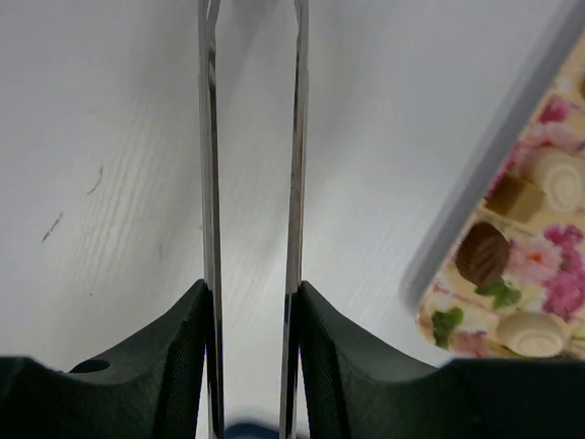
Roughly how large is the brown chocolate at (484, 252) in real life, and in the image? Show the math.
Actual size ≈ 3.2 cm
Opposite edges: (469, 281), (497, 230)
Size in the image = √((497 - 469)² + (281 - 230)²) = 58 px
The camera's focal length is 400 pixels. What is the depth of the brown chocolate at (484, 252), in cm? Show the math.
Distance from the camera = focal length · actual size / size in the image = 400 · 3.2 / 58 = 22.1 cm
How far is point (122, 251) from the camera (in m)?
0.238
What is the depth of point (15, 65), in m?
0.202
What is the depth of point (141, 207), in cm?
22.8
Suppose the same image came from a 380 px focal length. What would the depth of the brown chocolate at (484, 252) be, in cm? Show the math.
Distance from the camera = focal length · actual size / size in the image = 380 · 3.2 / 58 = 21.0 cm
